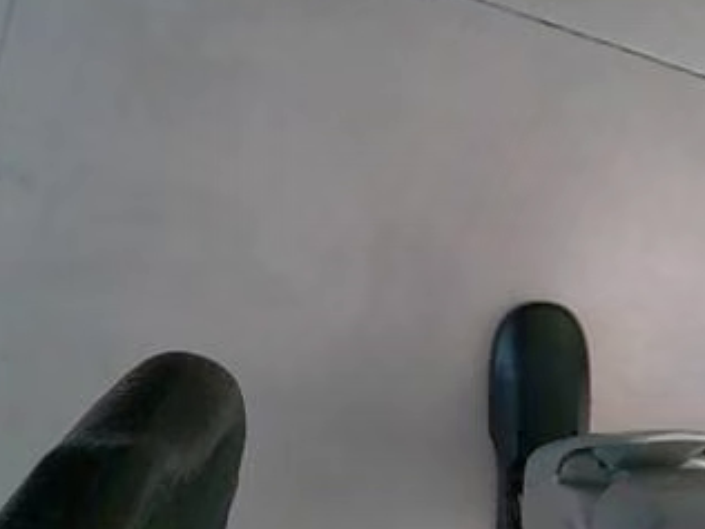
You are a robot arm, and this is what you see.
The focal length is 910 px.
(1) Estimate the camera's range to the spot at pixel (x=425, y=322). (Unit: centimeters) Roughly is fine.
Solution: 62
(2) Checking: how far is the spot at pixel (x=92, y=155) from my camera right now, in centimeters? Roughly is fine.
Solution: 65
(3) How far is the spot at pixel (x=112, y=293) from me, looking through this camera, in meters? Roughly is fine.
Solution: 0.65
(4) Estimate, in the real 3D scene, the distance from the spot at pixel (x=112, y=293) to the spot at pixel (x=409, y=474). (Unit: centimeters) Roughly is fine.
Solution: 24
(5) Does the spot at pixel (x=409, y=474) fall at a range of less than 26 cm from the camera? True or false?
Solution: False.
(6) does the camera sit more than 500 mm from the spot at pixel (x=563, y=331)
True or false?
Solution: True.
